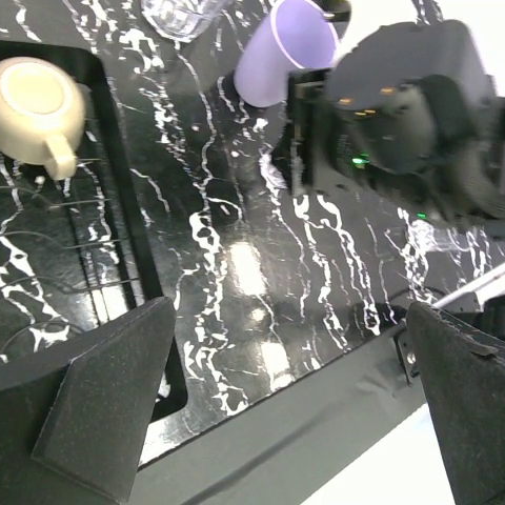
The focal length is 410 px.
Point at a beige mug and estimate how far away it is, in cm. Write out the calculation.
Pixel: (32, 104)
Opposite edges: (22, 161), (42, 60)
Apparent span = √((42 − 22)² + (161 − 60)²) = 103 px
True span ≈ 7.2 cm
Depth = focal length × true span ÷ apparent span = 410 × 7.2 ÷ 103 = 28.7 cm
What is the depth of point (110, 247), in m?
0.362
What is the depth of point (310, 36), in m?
0.421
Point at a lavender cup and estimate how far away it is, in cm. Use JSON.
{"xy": [293, 39], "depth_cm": 43.4}
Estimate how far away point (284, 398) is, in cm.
43.9
